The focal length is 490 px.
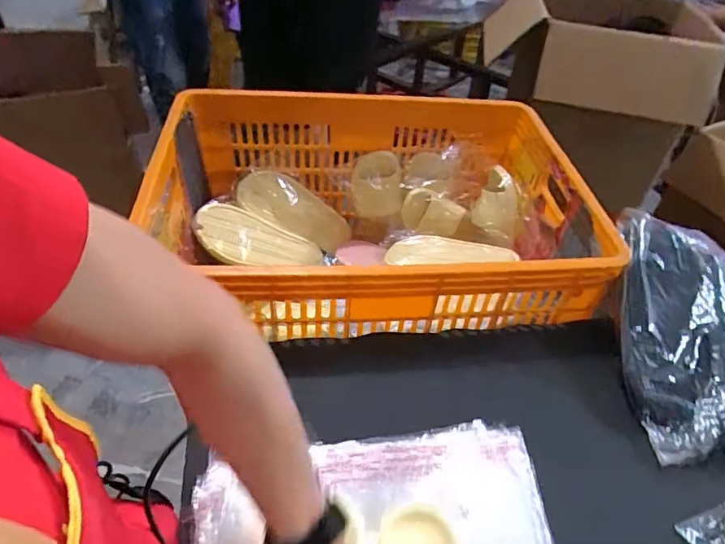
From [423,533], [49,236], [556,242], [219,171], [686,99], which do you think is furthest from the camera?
[686,99]

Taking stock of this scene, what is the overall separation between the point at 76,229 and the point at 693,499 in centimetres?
64.2

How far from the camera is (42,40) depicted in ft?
4.881

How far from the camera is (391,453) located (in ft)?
1.662

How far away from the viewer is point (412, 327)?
706 millimetres

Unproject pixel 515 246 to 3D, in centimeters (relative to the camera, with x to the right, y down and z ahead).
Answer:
(28.5, -4.7, 89.1)

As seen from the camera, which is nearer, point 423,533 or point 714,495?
point 423,533

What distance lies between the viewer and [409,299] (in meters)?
0.625

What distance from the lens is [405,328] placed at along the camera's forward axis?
0.710 meters

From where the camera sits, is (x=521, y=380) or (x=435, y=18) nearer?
(x=521, y=380)

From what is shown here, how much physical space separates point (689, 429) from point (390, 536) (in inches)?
14.88

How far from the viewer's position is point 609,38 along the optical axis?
107.1 centimetres

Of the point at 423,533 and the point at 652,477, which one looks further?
the point at 652,477

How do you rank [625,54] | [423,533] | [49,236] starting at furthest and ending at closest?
[625,54]
[423,533]
[49,236]

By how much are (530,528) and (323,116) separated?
71.4cm

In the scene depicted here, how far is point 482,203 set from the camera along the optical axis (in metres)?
0.916

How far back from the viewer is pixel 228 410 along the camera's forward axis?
33.3cm

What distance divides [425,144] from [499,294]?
0.397 m

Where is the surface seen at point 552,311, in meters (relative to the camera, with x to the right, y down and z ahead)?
(0.274, 0.057, 0.686)

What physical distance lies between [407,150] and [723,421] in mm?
657

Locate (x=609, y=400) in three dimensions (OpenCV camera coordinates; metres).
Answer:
(0.308, 0.160, 0.591)

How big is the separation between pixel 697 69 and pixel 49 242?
57.15 inches

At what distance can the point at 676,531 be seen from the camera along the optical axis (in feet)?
1.637
